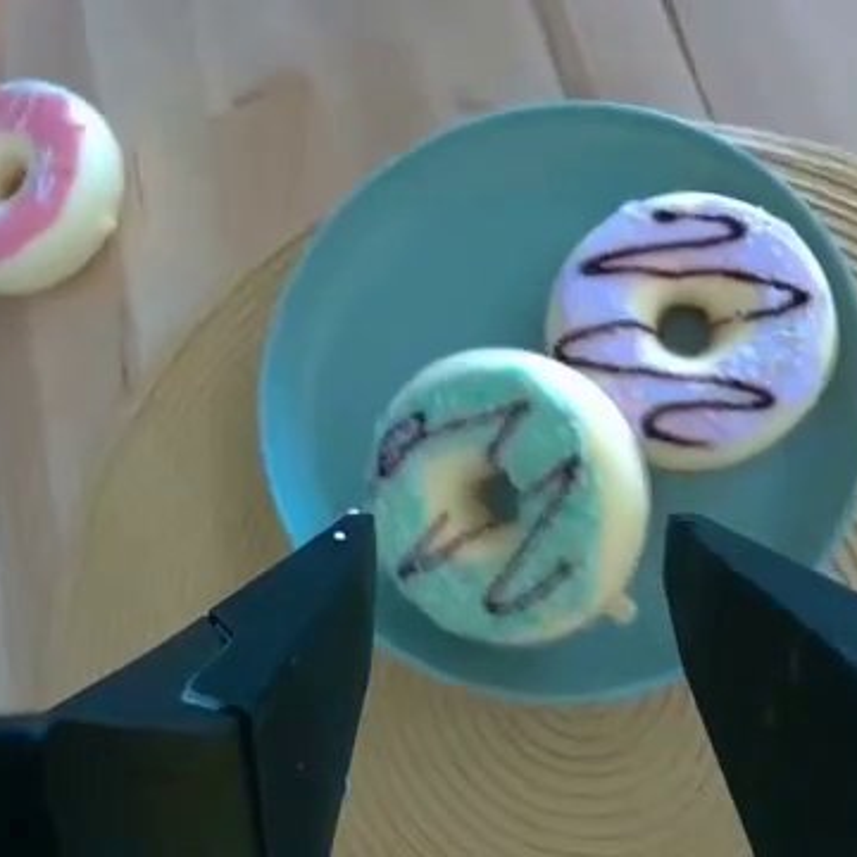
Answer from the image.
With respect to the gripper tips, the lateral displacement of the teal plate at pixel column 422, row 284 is 2.4 centimeters to the left.
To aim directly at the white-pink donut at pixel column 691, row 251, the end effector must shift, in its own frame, up.
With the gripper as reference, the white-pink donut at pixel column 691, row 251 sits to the right.
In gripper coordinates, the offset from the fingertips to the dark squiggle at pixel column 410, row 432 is 2.5 centimeters to the left, 2.2 centimeters down and 10.7 centimeters forward.
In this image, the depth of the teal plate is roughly 26.4 centimeters.
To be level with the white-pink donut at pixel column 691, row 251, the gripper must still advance 13.1 centimeters.
